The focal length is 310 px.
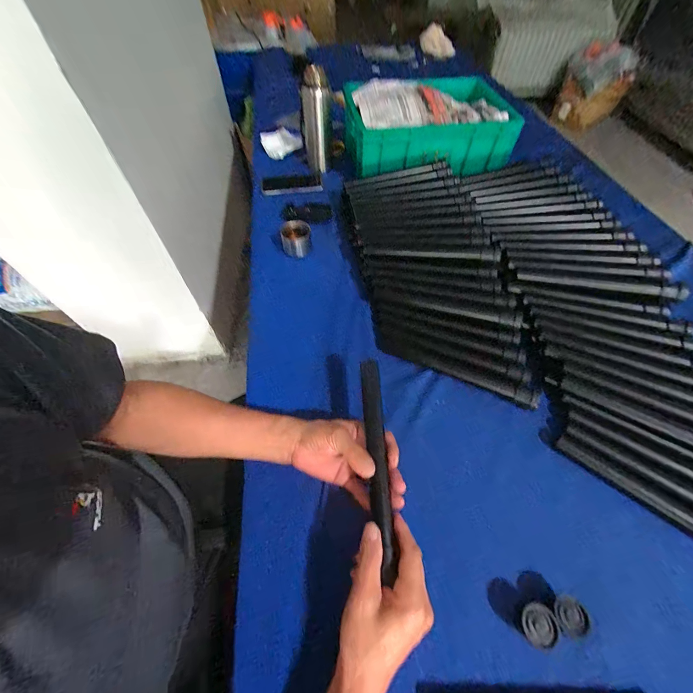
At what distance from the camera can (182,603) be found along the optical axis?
14.41 inches

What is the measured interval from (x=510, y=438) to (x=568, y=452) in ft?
0.252

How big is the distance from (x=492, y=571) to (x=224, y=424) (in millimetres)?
368

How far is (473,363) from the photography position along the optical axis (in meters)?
0.512

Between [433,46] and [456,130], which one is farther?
[433,46]

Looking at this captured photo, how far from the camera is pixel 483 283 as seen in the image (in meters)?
0.556

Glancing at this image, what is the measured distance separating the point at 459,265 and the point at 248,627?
1.987 feet

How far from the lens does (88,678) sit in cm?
20.8

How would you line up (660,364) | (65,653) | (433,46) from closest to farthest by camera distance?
(65,653)
(660,364)
(433,46)

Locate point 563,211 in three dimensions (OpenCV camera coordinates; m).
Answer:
(0.448, -0.278, 0.641)

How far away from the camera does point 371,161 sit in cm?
76.1

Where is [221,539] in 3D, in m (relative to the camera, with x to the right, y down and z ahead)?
(-0.176, 0.272, 0.439)

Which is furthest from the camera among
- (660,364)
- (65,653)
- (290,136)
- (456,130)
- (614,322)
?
(290,136)

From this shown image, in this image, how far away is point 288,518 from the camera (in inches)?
15.81

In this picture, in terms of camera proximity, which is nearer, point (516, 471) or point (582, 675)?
point (582, 675)

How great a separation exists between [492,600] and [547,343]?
0.372m

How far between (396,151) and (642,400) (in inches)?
27.48

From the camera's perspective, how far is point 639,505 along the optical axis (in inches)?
15.81

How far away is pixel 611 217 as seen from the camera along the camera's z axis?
1.995 ft

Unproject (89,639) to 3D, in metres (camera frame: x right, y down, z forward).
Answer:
(-0.180, 0.205, 0.218)

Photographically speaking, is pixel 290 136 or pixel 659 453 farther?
pixel 290 136

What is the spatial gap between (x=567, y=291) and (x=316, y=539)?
0.577 m

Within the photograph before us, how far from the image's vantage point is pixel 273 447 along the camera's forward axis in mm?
400
